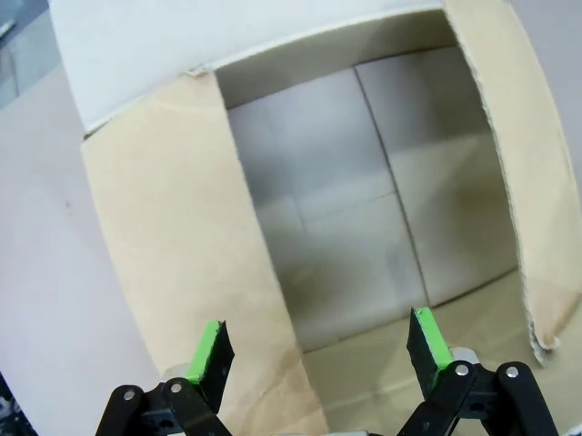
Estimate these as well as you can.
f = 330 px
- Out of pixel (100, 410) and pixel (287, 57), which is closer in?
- Pixel (287, 57)
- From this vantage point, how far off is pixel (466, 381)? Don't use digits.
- Three inches
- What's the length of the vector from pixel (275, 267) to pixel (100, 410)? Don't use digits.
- Thirteen inches
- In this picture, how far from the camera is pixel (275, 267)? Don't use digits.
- Twelve inches
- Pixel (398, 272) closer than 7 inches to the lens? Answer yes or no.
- No
